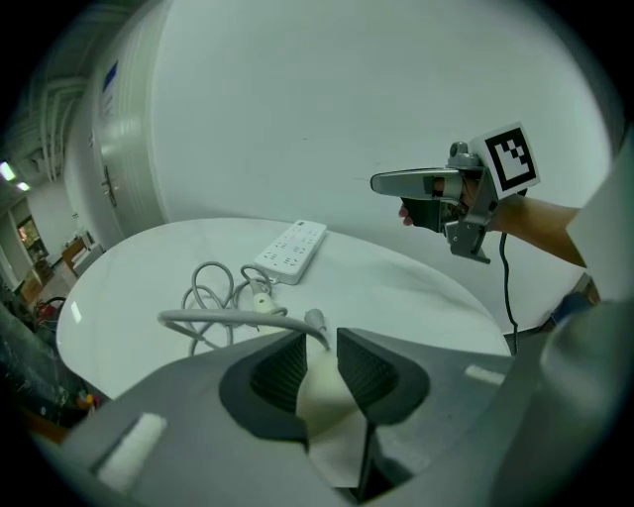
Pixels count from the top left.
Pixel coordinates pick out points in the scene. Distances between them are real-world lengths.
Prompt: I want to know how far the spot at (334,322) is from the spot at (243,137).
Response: The straight-line distance between the spot at (334,322) and the spot at (243,137) is 52.2 centimeters.

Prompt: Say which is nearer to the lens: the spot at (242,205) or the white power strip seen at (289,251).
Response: Of the spot at (242,205) and the white power strip seen at (289,251), the one in front from the camera's view is the white power strip seen at (289,251).

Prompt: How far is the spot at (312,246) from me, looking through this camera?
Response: In camera coordinates, the spot at (312,246) has a depth of 32.9 centimeters.

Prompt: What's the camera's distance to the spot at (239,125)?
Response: The scene depth at the spot at (239,125) is 32.2 centimeters.

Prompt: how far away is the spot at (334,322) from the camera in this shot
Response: Seen from the camera, the spot at (334,322) lies at a depth of 21.7 centimeters.

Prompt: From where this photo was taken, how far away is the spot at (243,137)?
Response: From the lens, the spot at (243,137) is about 34.2 centimeters away.

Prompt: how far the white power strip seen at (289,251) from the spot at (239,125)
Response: The direct distance between the white power strip seen at (289,251) and the spot at (239,125) works out to 40.3 centimeters.

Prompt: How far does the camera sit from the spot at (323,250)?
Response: The distance between the lens and the spot at (323,250) is 36.9 centimeters.

